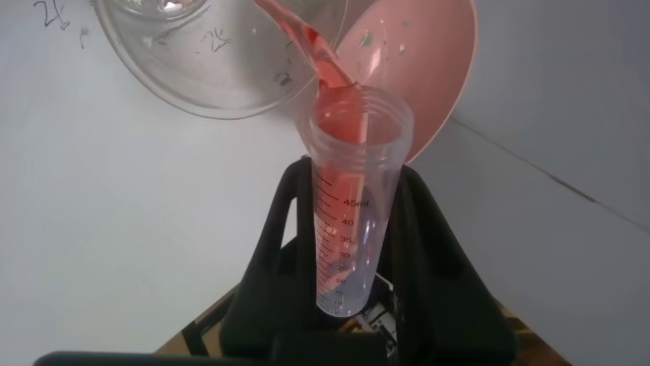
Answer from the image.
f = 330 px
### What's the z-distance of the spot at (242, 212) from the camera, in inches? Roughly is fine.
12 in

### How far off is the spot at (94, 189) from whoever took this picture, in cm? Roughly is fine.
21 cm

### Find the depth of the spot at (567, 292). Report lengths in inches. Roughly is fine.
16 in

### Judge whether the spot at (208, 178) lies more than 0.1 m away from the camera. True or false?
true

